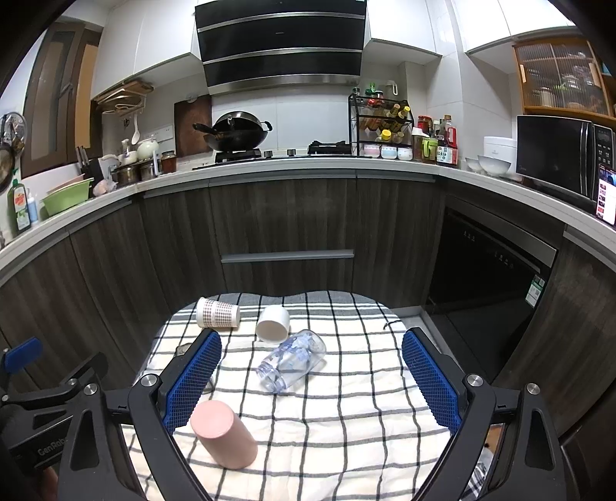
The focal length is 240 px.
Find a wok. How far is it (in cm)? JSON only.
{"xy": [238, 131], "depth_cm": 90.6}
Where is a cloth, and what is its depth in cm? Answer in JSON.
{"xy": [354, 430], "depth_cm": 29.7}
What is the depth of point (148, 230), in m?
0.92
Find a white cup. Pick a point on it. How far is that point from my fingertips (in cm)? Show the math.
Where the fingertips would meet: at (313, 331), depth ≈ 12.9 cm
White cup: at (274, 322), depth ≈ 45.5 cm
Ahead = object depth − fingertip depth = 45.5 − 12.9 = 32.6 cm
Right of the fingertips ≈ -7.4 cm
Down from the fingertips ≈ 7.6 cm
Distance = √(ahead² + right² + down²) = √(32.6² + (-7.4)² + 7.6²) = 34.3 cm
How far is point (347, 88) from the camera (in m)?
1.14
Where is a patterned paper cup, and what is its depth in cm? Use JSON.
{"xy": [212, 313], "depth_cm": 49.2}
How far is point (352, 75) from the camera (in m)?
1.01
